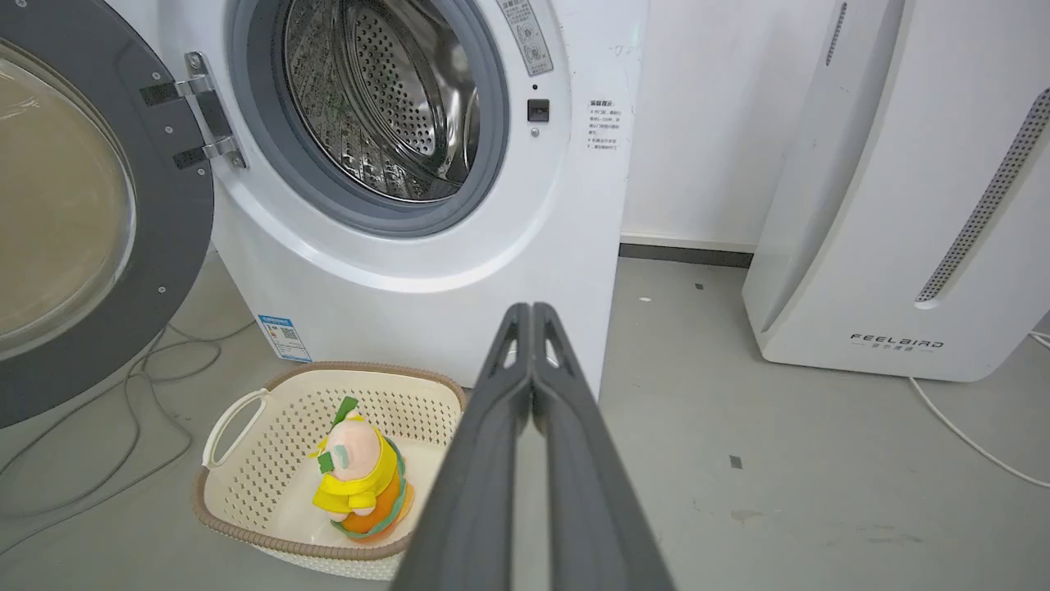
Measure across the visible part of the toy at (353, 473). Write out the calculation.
True size ≈ 14.3 cm
Edge pixels: (323, 439), (396, 522)
Apparent size = sqrt((396 - 323)^2 + (522 - 439)^2) = 111 px
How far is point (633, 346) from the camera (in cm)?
80.5
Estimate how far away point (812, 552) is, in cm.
49.8
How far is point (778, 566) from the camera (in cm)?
48.8
